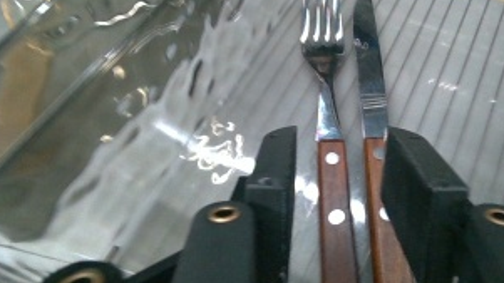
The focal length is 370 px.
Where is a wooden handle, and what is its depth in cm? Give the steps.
Location: (337, 255)
Opposite edges: (320, 236), (352, 234)
Apparent span = sqrt((352 - 320)^2 + (236 - 234)^2) = 32 px
Actual span: about 1.3 cm
Distance = focal length * actual span / apparent span = 370 * 1.3 / 32 = 15.0 cm
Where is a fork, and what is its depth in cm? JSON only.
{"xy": [324, 32], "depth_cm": 21.5}
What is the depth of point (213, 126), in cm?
18.9
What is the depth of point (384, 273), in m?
0.142
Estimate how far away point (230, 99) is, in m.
0.196
